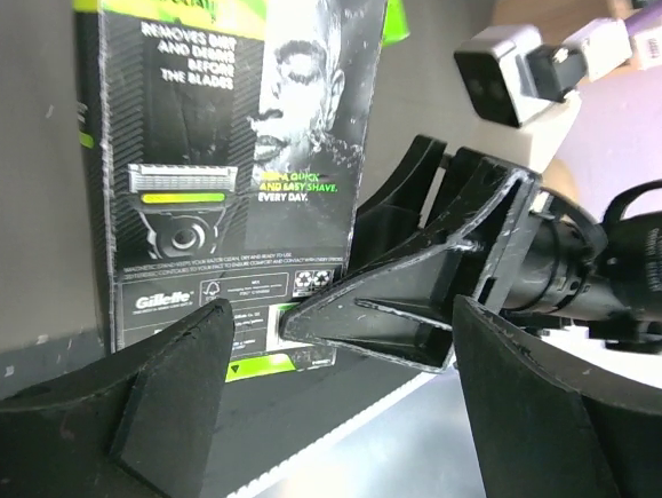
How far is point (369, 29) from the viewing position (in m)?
0.161

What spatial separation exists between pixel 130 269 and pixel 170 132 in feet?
0.159

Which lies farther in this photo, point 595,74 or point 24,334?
point 24,334

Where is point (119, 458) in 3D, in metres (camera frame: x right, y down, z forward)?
(-0.036, 0.036, 0.076)

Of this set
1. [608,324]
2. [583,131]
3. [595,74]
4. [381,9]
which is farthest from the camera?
[583,131]

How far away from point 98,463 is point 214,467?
0.300 metres

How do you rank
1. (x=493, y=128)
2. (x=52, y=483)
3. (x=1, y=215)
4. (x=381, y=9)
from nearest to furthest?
1. (x=52, y=483)
2. (x=381, y=9)
3. (x=493, y=128)
4. (x=1, y=215)

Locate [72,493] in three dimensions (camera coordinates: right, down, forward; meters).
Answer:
(-0.038, 0.036, 0.066)

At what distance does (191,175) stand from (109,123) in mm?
29

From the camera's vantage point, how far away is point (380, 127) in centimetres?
50.1

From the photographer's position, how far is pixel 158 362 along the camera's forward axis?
0.093 meters

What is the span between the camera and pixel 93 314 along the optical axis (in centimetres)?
28.3

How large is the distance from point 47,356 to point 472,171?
26.5 centimetres

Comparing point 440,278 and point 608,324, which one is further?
point 608,324

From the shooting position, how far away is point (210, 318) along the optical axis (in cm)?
12.6

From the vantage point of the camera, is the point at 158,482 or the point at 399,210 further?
the point at 399,210

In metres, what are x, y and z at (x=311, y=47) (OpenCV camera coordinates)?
(-0.007, -0.069, 0.153)

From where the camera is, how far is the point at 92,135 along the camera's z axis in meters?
0.141

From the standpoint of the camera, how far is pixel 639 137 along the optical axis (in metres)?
0.707

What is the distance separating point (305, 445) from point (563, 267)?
283mm

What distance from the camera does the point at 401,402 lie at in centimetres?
52.1

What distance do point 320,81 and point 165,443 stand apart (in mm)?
124

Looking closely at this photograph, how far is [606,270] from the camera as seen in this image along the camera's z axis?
0.745 ft
